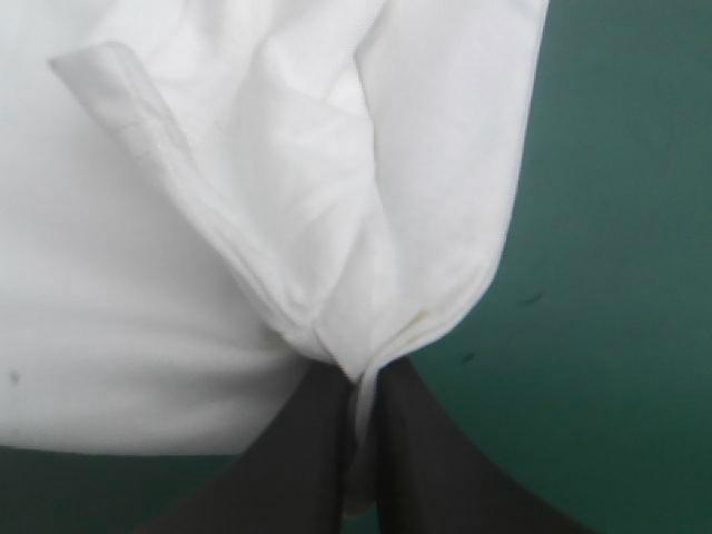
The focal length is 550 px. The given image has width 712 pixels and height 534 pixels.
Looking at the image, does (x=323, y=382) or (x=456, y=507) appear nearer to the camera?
(x=456, y=507)

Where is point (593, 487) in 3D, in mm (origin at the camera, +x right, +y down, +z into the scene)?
(98, 101, 227)

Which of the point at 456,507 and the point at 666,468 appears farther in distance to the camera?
the point at 666,468

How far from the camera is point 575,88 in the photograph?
0.19 metres

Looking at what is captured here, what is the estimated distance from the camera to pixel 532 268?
0.21 m

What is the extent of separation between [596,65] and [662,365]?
0.12 metres

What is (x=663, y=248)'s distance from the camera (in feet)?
0.68

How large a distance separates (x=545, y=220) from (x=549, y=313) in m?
0.04

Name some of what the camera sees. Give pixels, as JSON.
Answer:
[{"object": "cloth", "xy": [279, 223]}]

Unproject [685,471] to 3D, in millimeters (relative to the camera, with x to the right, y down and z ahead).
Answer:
(136, 95, 228)

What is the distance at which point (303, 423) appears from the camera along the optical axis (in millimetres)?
86

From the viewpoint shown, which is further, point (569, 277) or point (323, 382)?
point (569, 277)

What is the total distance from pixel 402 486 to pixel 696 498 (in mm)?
221

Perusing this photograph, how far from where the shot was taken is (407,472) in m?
0.07

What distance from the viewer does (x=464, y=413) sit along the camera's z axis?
0.22m

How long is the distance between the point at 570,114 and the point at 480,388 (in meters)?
0.11

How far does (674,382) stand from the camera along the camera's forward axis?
0.22m

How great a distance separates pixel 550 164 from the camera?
198mm
